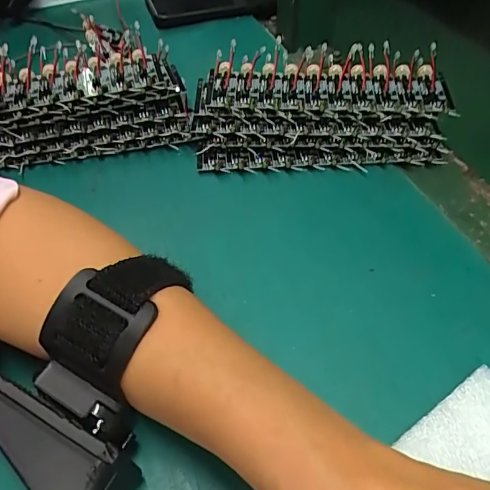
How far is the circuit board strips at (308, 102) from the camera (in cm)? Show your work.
Edges: (193, 108), (455, 110)
True size ≈ 18.2 cm
Apparent size = √((455 − 193)² + (110 − 108)²) = 262 px
Focal length ≈ 440 px
Distance = focal length × true size / apparent size = 440 × 18.2 / 262 = 30.6 cm
